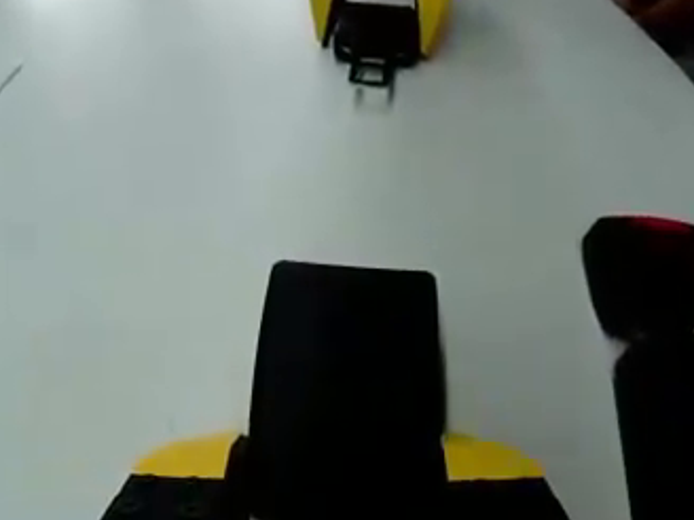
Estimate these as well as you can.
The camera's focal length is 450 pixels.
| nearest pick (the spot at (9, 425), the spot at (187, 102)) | spot at (9, 425) |
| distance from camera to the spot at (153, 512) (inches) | 3 |
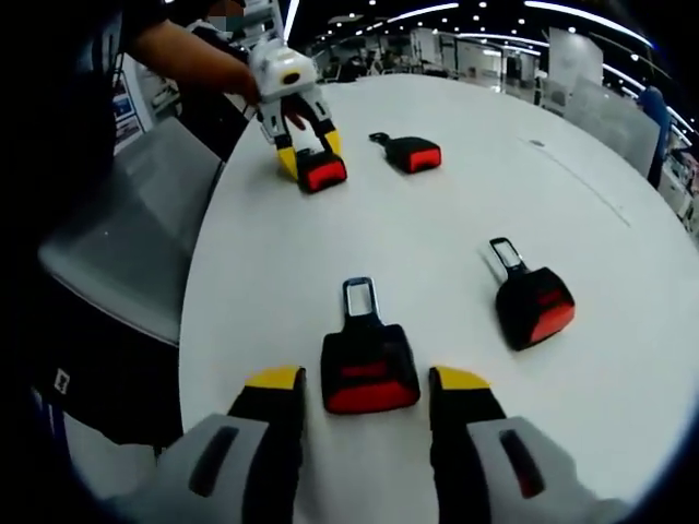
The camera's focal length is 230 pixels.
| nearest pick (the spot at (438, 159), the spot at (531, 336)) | spot at (531, 336) |
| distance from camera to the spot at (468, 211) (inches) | 8 |
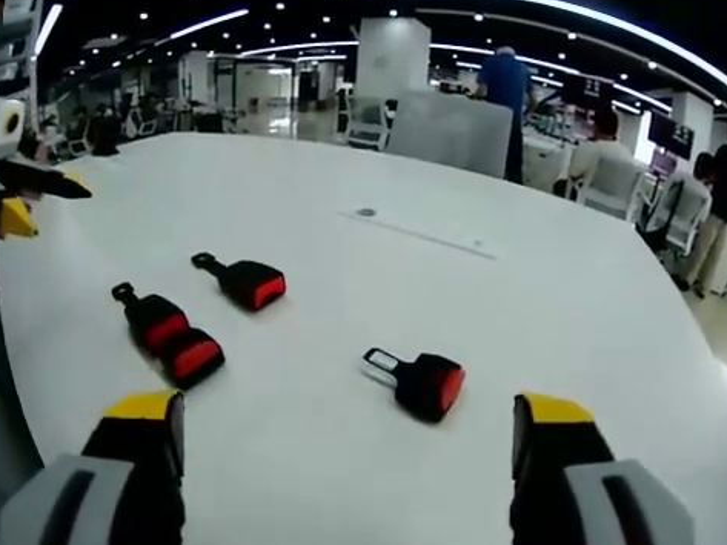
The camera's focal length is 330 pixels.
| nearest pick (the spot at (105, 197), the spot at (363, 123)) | spot at (105, 197) |
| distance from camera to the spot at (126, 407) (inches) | 3 |
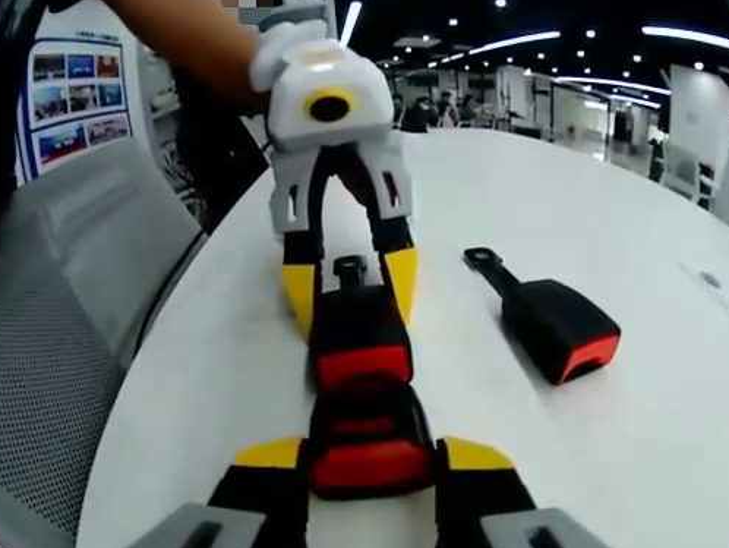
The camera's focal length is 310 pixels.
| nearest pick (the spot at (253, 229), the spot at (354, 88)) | spot at (354, 88) |
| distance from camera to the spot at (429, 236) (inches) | 12 |
